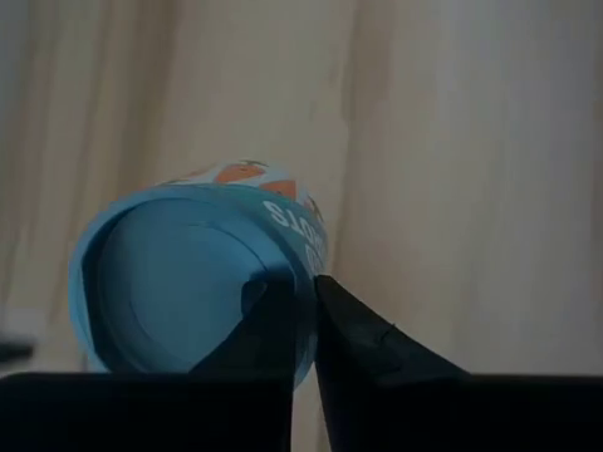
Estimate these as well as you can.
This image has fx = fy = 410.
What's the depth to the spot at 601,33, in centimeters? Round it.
22 cm

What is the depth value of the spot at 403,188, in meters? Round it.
0.23 m

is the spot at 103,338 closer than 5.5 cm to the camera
no

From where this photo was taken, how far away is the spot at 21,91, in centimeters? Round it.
26 cm

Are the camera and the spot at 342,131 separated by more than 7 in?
yes

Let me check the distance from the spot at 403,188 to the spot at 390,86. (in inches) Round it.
2 in

